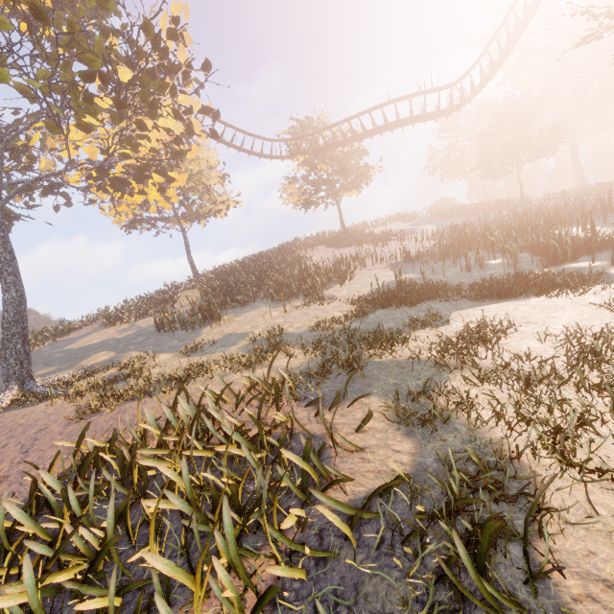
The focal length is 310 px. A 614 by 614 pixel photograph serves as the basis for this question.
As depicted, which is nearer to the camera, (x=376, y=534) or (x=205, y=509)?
(x=376, y=534)

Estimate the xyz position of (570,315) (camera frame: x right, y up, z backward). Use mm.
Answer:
(6219, -193, -7250)

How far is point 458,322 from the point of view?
27.7 feet

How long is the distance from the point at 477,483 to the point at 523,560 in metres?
0.85

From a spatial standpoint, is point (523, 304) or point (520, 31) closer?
point (523, 304)

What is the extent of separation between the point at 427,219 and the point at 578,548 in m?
42.4

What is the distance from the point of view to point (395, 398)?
17.8ft

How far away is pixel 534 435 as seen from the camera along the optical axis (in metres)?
3.86

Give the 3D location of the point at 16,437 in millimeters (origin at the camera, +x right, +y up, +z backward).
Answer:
(-6746, -3044, -7137)

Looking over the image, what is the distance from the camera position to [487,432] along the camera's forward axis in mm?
4062

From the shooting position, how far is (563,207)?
19266 millimetres

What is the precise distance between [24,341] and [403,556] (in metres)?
13.4

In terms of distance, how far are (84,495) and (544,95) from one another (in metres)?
49.4

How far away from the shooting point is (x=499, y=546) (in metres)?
2.54

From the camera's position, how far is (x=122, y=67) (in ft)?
34.8

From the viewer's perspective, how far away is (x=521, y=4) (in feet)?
128

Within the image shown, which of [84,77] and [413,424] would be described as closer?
[413,424]

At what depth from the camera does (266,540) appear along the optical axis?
10.4 ft

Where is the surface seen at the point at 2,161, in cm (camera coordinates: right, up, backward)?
(-1115, 532, -1123)

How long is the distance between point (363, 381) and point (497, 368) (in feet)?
7.95

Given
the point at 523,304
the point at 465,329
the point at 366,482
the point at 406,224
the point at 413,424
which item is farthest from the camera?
the point at 406,224

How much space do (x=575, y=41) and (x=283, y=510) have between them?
59717 millimetres

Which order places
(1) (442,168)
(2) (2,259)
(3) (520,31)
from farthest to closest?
(1) (442,168) → (3) (520,31) → (2) (2,259)
